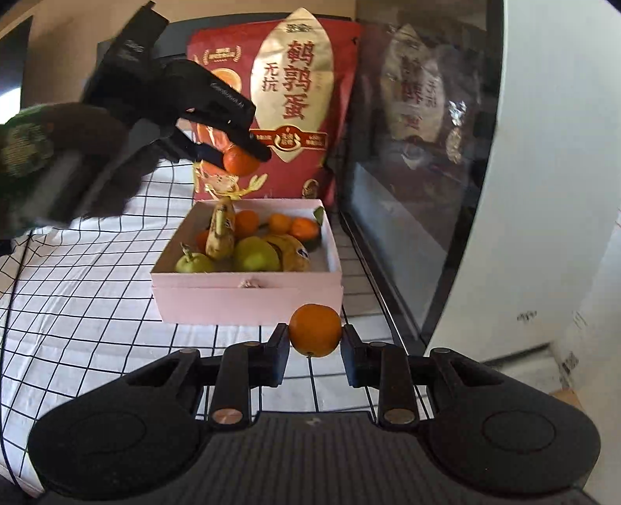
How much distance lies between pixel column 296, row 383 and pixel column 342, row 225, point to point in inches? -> It comes to 12.2 inches.
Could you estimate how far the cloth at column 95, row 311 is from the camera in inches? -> Around 11.5 inches.
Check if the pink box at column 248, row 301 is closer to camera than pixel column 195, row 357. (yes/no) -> no
